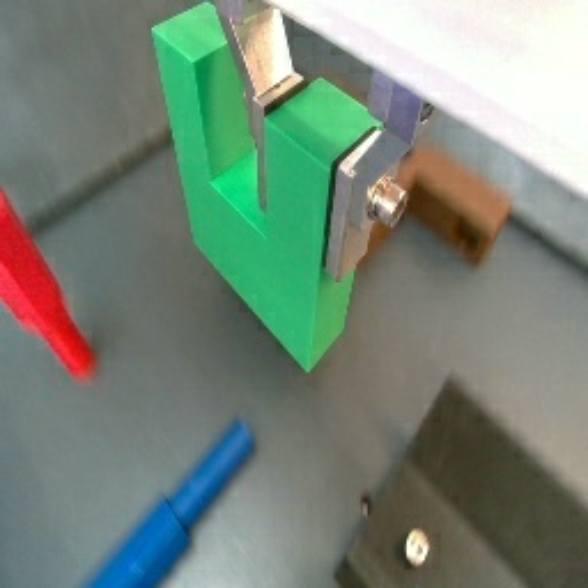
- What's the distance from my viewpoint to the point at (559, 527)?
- approximately 15.4 centimetres
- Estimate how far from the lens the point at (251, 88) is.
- approximately 13.3 centimetres
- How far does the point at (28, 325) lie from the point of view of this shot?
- approximately 17.6 centimetres
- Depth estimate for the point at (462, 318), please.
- approximately 23.7 centimetres
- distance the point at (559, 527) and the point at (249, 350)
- approximately 16.6 centimetres
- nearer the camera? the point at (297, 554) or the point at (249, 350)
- the point at (297, 554)
